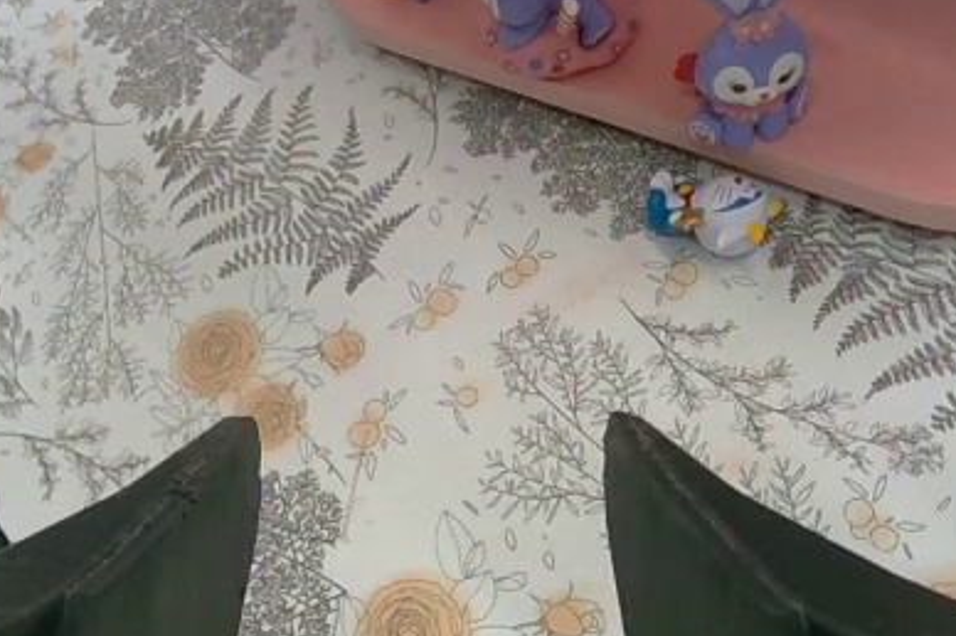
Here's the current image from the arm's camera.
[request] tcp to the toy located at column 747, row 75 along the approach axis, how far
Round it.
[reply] 18 centimetres
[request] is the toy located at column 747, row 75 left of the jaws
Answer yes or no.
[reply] no
